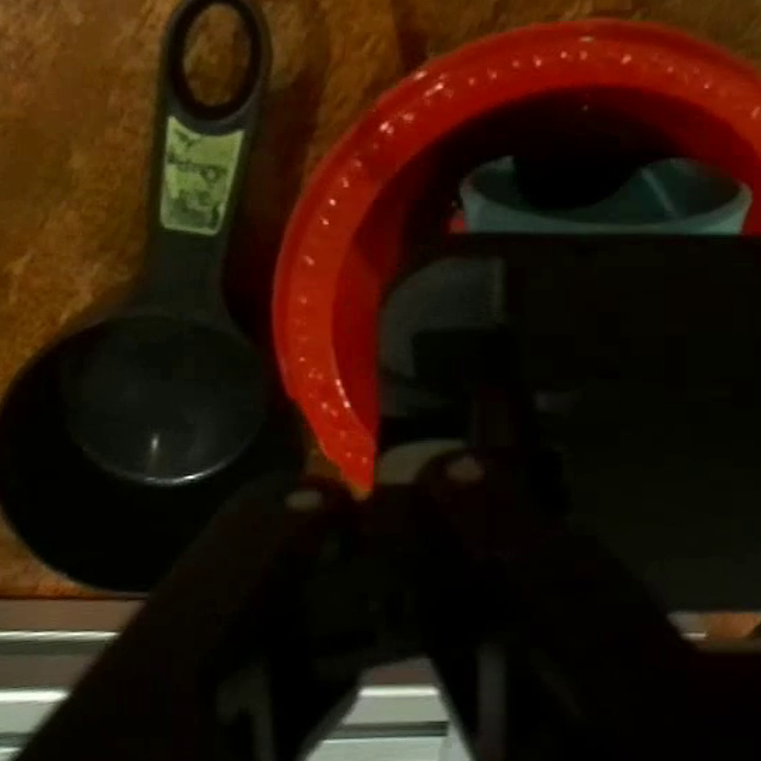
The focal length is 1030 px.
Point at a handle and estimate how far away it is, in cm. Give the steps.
Pixel: (196, 155)
Endpoints: (154, 145), (247, 155)
Apparent size = √((247 - 154)² + (155 - 145)²) = 94 px
Real size ≈ 2.1 cm
Depth = focal length · real size / apparent size = 1030 · 2.1 / 94 = 23.0 cm
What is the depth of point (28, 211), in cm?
27.2
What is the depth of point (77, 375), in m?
0.291
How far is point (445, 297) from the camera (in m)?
0.168
